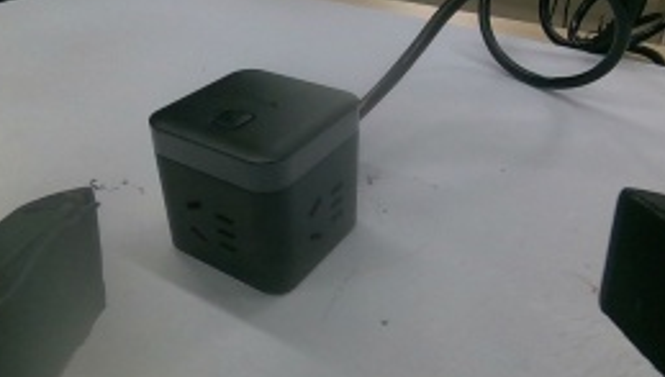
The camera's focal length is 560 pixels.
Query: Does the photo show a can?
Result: no
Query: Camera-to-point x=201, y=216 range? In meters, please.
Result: 0.198 metres.
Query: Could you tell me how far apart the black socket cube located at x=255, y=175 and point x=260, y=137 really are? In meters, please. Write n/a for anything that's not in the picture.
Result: Looks like 0.014 metres.
